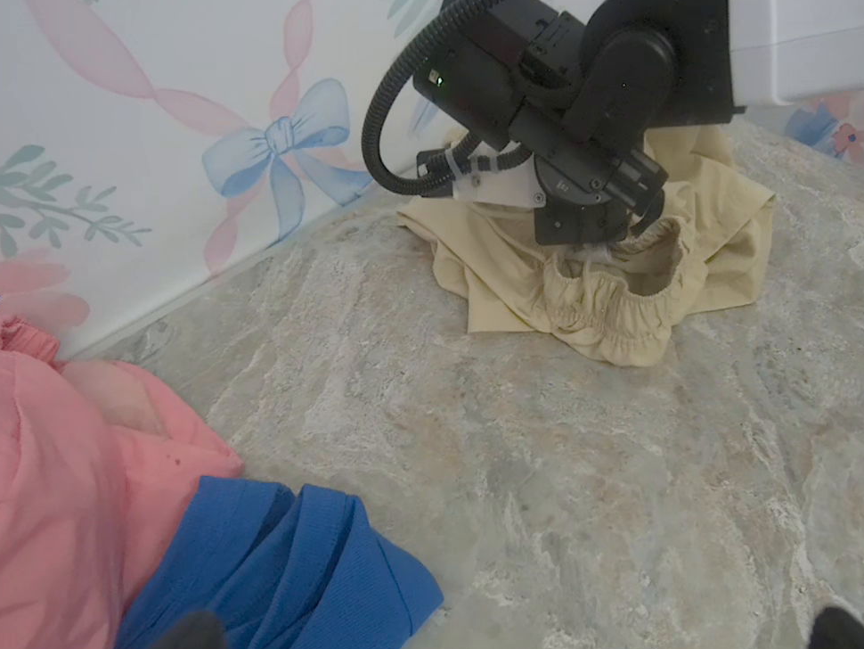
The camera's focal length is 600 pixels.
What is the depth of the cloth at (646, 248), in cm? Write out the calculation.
Actual size ≈ 27.1 cm
Edges: (467, 300), (771, 213)
Size in pixels = √((771 − 467)² + (300 − 213)²) = 316 px
Depth = focal length × actual size / size in pixels = 600 × 27.1 / 316 = 51.5 cm
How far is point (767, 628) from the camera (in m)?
0.343
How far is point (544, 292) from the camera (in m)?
0.504
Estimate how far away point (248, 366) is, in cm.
45.9
